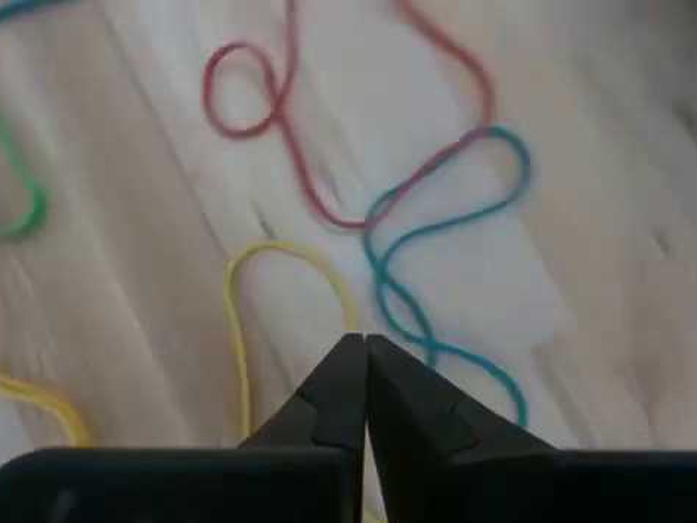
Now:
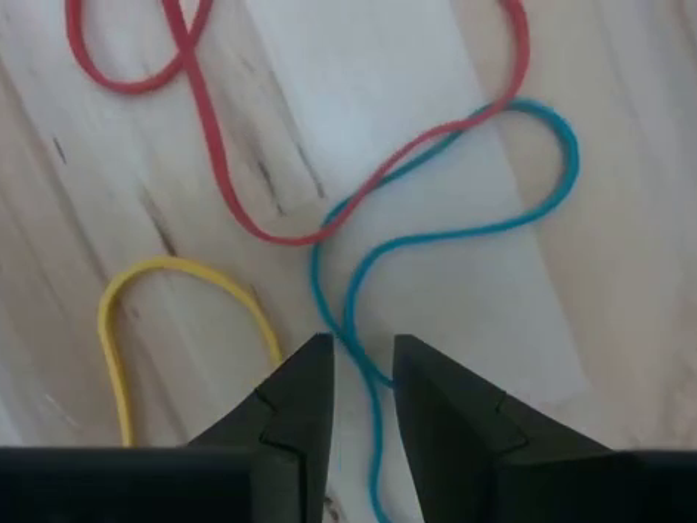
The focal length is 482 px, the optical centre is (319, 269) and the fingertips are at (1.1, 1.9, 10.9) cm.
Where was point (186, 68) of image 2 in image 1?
[278, 119]
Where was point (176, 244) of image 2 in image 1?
[273, 231]
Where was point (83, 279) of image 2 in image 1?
[211, 259]
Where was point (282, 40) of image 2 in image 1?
[338, 100]
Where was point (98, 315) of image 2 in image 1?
[223, 284]
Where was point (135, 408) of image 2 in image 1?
[250, 356]
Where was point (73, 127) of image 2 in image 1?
[203, 160]
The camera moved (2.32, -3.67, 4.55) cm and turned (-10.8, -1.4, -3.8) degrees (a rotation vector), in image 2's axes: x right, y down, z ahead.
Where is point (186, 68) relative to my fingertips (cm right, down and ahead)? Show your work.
In image 1: (278, 119)
Lens distortion: small
Without the rotation = (278, 119) rotated by (10.8, 1.4, 3.8) degrees = (301, 10)
Shift in x = 301 - 186 = 115 px
Pixels from centre = 301 - 319 = -18 px
Depth = (focal length · move right - pixels from centre · move ahead) / shift = (482 · 2.32 - (-18) · 4.55) / 115 = (1118.24 - (-81.9)) / 115 = 1200.14 / 115 = 10.4 cm
Right of the camera = (x - centre x) · depth / focal length = (186 - 319) · 10.4 / 482 = -2.9 cm
Down from the camera = (y - centre y) · depth / focal length = (68 - 269) · 10.4 / 482 = -4.3 cm
From the fingertips = (right, down, depth) - fingertips = (-2.9, -4.3, 10.4) - (1.1, 1.9, 10.9) = (-4.0, -6.2, -0.5) cm
Would the fingertips close on that exact spot? no
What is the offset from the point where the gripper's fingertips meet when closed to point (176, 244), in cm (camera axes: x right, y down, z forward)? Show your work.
In image 1: (273, 231)
Lens distortion: small
Without the rotation = (273, 231) rotated by (10.8, 1.4, 3.8) degrees = (289, 135)
Shift in x = 289 - 176 = 113 px
Pixels from centre = 289 - 319 = -30 px
Depth = (focal length · move right - pixels from centre · move ahead) / shift = (482 · 2.32 - (-30) · 4.55) / 113 = (1118.24 - (-136.5)) / 113 = 1254.74 / 113 = 11.1 cm
Right of the camera = (x - centre x) · depth / focal length = (176 - 319) · 11.1 / 482 = -3.3 cm
Down from the camera = (y - centre y) · depth / focal length = (244 - 269) · 11.1 / 482 = -0.6 cm
From the fingertips = (right, down, depth) - fingertips = (-3.3, -0.6, 11.1) - (1.1, 1.9, 10.9) = (-4.4, -2.5, 0.2) cm
Would the fingertips close on that exact spot? no
